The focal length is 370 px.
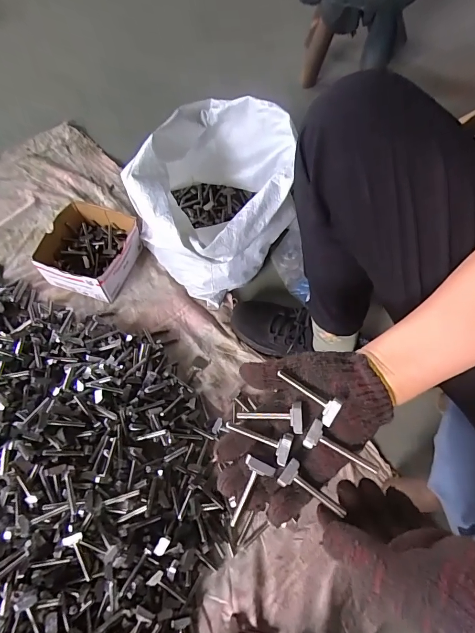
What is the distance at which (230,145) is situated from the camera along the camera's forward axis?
24.19 inches

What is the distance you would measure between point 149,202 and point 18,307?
1.172 ft

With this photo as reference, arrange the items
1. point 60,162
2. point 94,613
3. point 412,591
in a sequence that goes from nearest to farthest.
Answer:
point 412,591, point 94,613, point 60,162

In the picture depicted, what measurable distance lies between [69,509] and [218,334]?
1.104 feet

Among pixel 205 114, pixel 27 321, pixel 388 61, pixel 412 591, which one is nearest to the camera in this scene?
pixel 412 591

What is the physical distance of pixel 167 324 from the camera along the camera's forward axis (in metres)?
0.673

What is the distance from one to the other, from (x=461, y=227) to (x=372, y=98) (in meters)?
0.145

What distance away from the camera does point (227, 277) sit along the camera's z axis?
662 mm

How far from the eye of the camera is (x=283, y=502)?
309 millimetres

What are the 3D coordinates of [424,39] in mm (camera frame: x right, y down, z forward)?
(525, -781, 1036)

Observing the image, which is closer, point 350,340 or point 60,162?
point 350,340

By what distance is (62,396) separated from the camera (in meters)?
0.550

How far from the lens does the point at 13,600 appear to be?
428mm

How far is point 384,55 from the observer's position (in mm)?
983

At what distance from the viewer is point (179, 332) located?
0.663 m

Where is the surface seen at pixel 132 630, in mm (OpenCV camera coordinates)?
(-126, 376, 441)

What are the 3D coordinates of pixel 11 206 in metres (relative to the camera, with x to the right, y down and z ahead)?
(-0.483, -0.234, 0.785)

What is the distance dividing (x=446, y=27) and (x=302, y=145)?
44.73 inches

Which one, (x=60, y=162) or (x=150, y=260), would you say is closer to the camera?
(x=150, y=260)

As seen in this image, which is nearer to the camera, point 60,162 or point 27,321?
point 27,321

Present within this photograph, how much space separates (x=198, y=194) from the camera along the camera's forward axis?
0.717 metres

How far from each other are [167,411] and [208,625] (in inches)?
11.08

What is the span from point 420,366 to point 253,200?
313 mm
